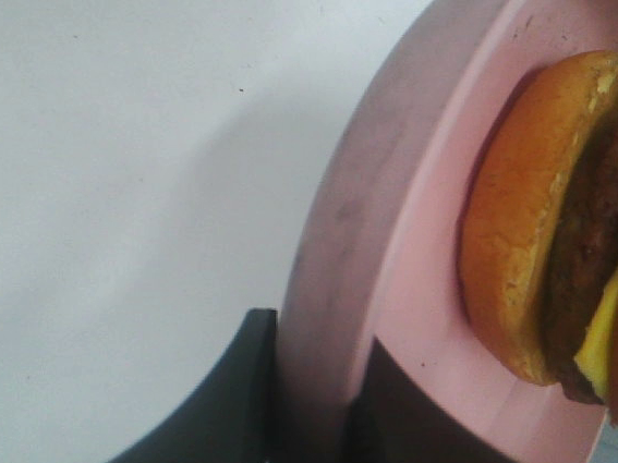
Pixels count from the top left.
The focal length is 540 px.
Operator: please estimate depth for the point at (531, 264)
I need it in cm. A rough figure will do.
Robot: 14 centimeters.
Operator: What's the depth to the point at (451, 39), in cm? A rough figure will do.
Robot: 9 centimeters.
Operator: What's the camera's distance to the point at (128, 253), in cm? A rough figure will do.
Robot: 24 centimeters.
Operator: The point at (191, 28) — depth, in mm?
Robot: 249 millimeters.
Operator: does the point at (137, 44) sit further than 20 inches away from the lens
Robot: No.
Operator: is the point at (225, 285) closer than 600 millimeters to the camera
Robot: Yes.
